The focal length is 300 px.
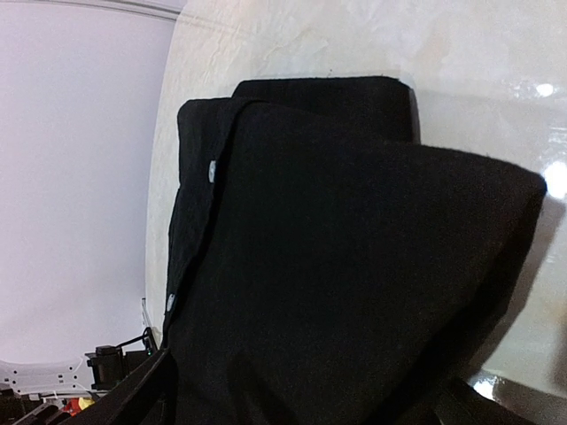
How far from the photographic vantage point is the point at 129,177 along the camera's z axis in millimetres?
640

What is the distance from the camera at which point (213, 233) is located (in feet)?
0.518

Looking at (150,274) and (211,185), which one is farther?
(150,274)

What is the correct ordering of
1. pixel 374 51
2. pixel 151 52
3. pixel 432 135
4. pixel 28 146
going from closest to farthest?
1. pixel 432 135
2. pixel 374 51
3. pixel 28 146
4. pixel 151 52

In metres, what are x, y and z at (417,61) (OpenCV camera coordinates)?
(0.049, -0.056, 0.096)

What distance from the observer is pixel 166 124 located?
0.501 metres

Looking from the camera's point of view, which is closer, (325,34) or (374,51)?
(374,51)

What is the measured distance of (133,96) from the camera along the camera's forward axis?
0.607 metres

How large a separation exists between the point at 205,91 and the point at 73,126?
45.5cm

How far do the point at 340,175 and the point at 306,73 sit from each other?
0.099m

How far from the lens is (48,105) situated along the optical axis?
0.502m

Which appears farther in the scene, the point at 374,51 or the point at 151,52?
the point at 151,52

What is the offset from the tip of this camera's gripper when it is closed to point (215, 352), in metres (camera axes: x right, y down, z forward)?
(-0.041, 0.028, 0.063)

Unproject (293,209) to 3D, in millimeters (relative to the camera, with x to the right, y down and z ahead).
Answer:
(3, -1, 100)

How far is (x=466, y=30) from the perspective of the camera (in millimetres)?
78

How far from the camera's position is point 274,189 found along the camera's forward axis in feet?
0.361

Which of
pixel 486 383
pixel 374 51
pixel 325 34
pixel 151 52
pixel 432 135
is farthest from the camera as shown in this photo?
pixel 151 52

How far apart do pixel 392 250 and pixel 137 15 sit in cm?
79.0

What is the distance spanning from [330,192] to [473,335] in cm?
5.5

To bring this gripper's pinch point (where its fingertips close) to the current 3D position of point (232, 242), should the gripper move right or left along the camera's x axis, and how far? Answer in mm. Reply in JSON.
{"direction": "left", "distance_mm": 26}

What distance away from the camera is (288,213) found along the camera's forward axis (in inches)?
4.04

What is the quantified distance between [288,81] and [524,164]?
0.383ft

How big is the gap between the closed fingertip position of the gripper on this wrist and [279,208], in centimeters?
5.6

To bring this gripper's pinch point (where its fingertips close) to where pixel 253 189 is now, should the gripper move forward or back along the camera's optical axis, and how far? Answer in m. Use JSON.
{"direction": "forward", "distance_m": 0.030}

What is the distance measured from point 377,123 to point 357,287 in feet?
0.180

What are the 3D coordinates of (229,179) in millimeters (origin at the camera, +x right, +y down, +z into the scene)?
(-26, -15, 142)

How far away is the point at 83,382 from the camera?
402mm
